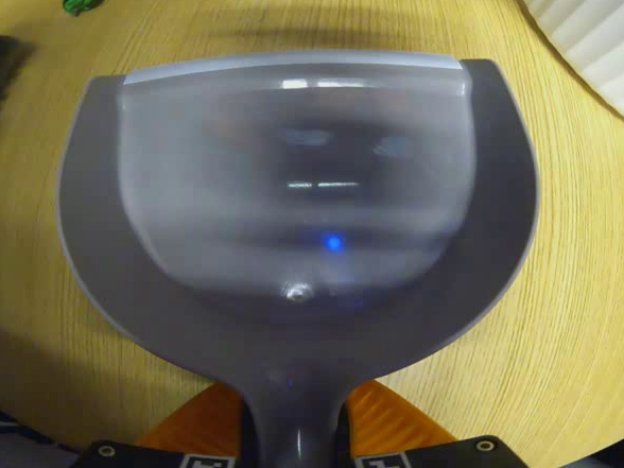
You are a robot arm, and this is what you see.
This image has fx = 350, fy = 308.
Camera distance of pixel (207, 255)? [mm] Tell me briefly. Answer: About 146 mm.
In this photo, does the dustpan near (297, 203) lie less than 60 mm from the point the shot was taken from? Write 1 for yes and 0 for no. Answer: 0
whether pixel (412, 453) is farther from the viewer than pixel (172, 380)
Write 1 for yes and 0 for no. Answer: 0
How far away from the viewer does pixel (220, 176) sit? [mm] Tell me briefly. Answer: It's about 147 mm away.
For this image, determine the depth of pixel (225, 254). [mm] Tell me briefly. Answer: Roughly 147 mm.
Depth reading at pixel (542, 225)? [mm] Tell me briefly. Answer: The camera is 159 mm from pixel (542, 225).
Straight-line distance, the dustpan near (297, 203) to pixel (225, 254)? [mm] Tell me briefly. Answer: Roughly 40 mm in a straight line.
